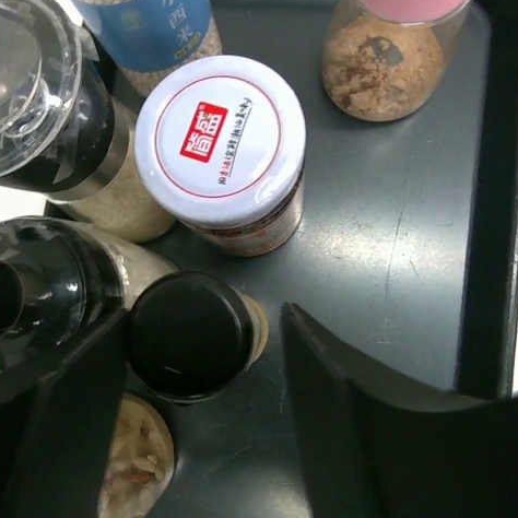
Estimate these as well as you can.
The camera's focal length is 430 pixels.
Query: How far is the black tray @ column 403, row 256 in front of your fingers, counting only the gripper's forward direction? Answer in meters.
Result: About 0.063m
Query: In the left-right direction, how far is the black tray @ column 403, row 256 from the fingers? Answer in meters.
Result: 0.101m to the right
